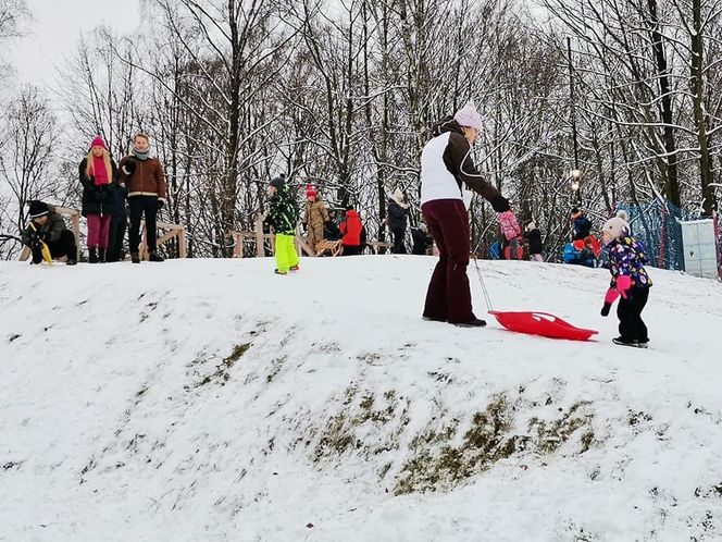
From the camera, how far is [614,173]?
28.0m

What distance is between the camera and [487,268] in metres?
11.4

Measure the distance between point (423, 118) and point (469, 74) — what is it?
3107 mm

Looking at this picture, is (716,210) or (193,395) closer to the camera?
(193,395)

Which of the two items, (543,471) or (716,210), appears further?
(716,210)

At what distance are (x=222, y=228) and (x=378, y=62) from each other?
8879 millimetres

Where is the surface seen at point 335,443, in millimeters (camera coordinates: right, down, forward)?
(-169, 1137, 4164)

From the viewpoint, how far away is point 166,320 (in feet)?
21.3

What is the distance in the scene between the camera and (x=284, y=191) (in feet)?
29.9

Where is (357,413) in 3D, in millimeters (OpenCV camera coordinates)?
(-26, 971, 4320)

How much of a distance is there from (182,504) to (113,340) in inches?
112

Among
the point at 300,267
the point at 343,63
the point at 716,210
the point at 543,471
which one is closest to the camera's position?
the point at 543,471

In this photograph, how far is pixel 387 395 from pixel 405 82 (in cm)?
1705

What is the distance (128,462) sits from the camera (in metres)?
4.64

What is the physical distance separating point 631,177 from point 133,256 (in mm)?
20813

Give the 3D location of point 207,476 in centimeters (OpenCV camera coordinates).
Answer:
(-103, 137, 421)

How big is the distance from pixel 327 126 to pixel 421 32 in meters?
6.31

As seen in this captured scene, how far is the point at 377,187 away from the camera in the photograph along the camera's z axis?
79.0 feet

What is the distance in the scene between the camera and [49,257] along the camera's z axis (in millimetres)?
10211

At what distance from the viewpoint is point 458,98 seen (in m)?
21.5

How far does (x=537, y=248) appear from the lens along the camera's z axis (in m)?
17.6

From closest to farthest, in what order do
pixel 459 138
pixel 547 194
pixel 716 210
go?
1. pixel 459 138
2. pixel 716 210
3. pixel 547 194
